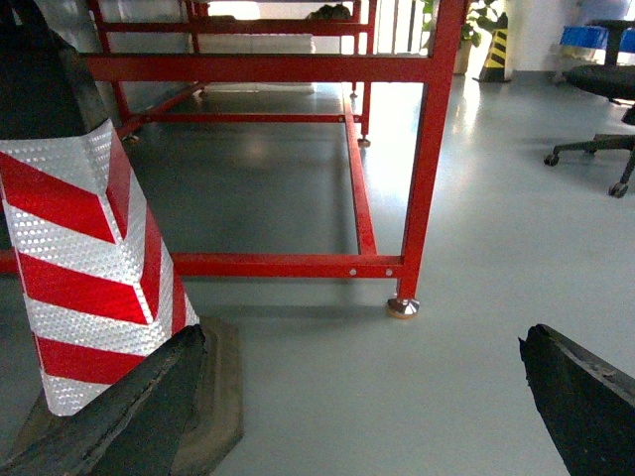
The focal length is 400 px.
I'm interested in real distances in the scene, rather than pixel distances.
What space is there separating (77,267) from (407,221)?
1.964 feet

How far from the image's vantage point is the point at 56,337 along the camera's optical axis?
21.74 inches

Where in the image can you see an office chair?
(607, 81)

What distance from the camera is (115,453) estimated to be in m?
0.065

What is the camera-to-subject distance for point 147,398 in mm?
73

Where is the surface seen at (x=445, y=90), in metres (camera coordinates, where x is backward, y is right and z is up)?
(-0.682, 0.208, 0.266)

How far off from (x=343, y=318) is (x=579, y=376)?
88.6 cm

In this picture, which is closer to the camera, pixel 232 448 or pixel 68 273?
pixel 68 273

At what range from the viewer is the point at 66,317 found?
53.4cm

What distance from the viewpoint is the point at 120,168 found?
0.544 meters

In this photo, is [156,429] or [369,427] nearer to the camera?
[156,429]

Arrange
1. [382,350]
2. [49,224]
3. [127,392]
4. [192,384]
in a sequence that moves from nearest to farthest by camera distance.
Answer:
[127,392] < [192,384] < [49,224] < [382,350]

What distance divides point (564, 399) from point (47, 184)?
0.536m

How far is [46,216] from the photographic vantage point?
47.2cm

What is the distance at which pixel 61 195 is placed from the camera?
18.28 inches

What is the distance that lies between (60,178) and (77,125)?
65 mm

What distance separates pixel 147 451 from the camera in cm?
7.5

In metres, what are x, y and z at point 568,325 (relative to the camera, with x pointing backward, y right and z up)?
(-0.931, 0.570, -0.189)
